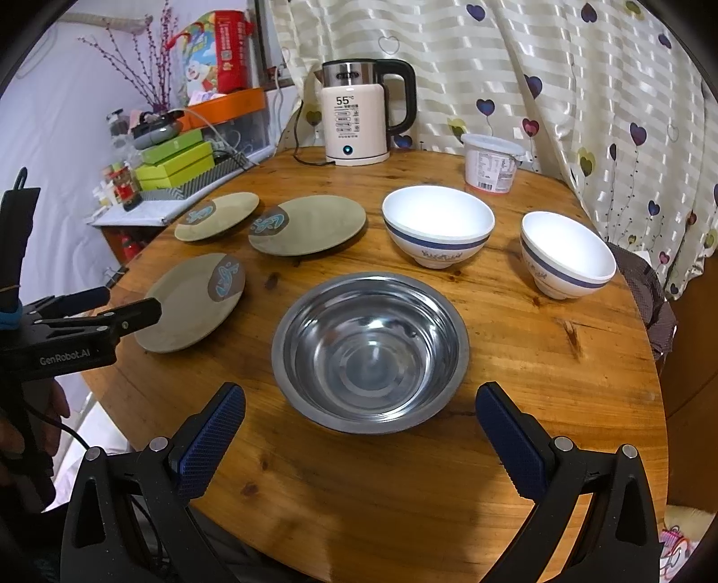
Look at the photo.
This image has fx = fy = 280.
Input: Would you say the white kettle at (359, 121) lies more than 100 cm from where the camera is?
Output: No.
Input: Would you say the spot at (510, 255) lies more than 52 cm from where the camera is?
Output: No.
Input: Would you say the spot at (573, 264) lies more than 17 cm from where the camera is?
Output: Yes.
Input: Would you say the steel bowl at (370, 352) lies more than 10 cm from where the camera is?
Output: Yes.
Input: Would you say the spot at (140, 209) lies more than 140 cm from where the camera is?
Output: No.
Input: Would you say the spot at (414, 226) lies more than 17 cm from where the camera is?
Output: Yes.
